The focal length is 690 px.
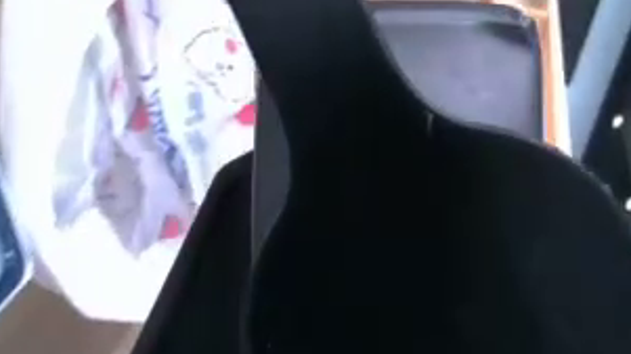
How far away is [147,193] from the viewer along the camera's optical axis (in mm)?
548

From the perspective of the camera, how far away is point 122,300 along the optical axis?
43.7 cm

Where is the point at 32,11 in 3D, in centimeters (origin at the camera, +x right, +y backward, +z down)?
(-14.3, -35.0, -8.4)

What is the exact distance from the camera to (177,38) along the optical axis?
49.8 cm

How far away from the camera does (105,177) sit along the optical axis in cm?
52.3

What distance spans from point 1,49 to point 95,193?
163 millimetres

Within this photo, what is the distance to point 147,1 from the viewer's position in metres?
0.479

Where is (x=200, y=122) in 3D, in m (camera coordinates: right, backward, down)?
(-0.093, -0.557, -0.044)

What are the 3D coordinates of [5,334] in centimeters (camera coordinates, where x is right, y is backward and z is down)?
(-20.8, -45.4, 10.6)

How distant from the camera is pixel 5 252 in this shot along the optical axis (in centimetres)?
32.2

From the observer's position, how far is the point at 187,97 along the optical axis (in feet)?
1.775

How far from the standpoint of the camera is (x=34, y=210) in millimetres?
367

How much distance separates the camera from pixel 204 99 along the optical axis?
545mm
